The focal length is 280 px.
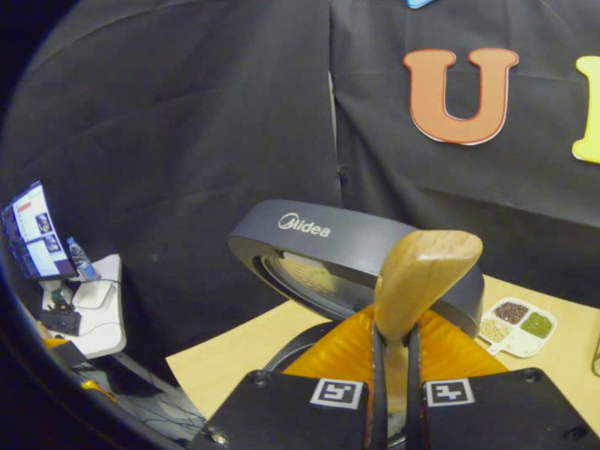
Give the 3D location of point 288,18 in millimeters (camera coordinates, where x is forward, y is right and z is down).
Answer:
(633, -114, -725)

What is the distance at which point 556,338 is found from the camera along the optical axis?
325 mm

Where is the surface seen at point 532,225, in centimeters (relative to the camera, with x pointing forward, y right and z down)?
(50.2, 58.3, 1.8)

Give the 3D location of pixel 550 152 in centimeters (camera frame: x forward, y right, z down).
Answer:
(41.1, 57.7, -19.0)

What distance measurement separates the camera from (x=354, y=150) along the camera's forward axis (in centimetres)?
87.9

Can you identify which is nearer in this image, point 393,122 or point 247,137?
point 393,122

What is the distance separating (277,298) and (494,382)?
3.982ft

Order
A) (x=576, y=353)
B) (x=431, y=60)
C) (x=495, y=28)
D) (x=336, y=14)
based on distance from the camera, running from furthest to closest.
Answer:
(x=336, y=14) > (x=431, y=60) > (x=495, y=28) > (x=576, y=353)

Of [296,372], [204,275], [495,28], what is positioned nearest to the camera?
[296,372]

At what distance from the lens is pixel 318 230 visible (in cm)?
15.2

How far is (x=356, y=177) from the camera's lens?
0.918 meters

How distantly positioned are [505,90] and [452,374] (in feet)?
2.359

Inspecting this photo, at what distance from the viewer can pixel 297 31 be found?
674 mm

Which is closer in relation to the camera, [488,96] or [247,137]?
[488,96]

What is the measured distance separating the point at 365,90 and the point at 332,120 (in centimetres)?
16.8

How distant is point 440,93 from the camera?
575 millimetres

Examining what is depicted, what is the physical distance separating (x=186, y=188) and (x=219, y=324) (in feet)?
2.472

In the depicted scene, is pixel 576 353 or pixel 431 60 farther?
pixel 431 60

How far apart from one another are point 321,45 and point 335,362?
1.002 m

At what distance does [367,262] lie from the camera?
0.131 metres

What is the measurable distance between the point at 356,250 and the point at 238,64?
917 millimetres

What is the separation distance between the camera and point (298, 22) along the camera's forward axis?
659mm

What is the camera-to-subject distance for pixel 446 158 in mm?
640
